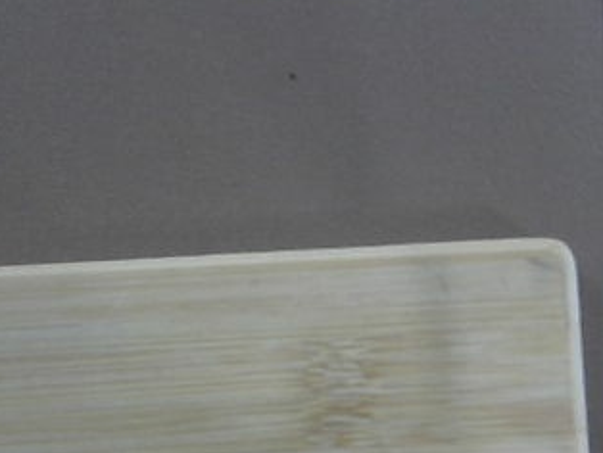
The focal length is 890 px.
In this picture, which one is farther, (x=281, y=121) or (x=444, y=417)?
(x=281, y=121)

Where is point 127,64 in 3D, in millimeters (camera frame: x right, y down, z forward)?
(-33, -31, 176)

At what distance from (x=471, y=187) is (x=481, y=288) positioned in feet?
0.08

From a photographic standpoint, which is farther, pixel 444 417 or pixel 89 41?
pixel 89 41

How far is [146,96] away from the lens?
175mm

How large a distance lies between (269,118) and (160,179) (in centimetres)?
2.4

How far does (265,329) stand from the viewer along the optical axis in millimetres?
155

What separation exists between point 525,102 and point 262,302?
0.06 metres

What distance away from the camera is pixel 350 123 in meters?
0.17

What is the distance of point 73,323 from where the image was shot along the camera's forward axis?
15.7cm

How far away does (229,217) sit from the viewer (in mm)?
172

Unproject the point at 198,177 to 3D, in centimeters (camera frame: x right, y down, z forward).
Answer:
(-2.0, -0.9, 17.3)

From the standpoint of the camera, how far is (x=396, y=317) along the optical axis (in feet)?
0.51

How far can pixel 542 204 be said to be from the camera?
6.67 inches

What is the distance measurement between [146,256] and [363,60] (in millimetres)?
56

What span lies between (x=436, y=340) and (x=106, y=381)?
0.06 metres

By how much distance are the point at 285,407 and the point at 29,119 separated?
74mm

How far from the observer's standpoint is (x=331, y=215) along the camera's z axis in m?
0.17

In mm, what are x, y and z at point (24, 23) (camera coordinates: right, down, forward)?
(-53, -39, 177)

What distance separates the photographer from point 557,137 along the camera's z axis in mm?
171

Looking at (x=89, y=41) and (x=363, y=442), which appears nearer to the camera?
(x=363, y=442)
